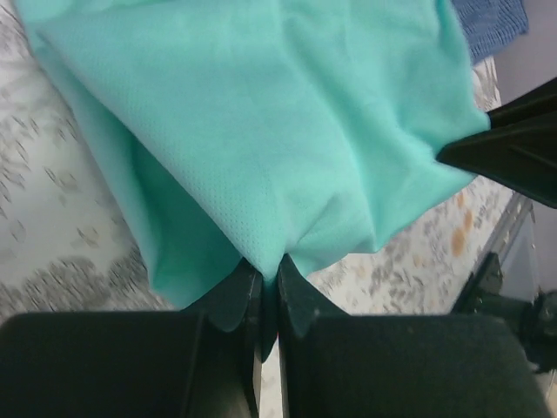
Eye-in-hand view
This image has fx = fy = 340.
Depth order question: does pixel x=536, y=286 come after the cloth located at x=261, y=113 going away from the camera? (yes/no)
yes

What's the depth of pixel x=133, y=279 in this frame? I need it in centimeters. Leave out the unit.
18.2

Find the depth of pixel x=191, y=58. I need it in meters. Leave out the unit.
0.157

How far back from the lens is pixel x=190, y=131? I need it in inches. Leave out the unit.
5.3

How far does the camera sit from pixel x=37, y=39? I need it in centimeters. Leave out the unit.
14.6

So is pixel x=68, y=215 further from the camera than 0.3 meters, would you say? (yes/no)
no

